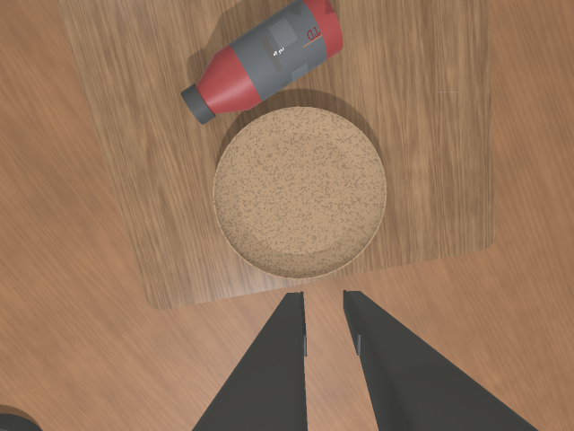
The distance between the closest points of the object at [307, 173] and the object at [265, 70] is 1cm.
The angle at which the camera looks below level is 77 degrees.
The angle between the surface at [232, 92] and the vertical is 55 degrees.
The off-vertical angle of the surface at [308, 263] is 60 degrees.
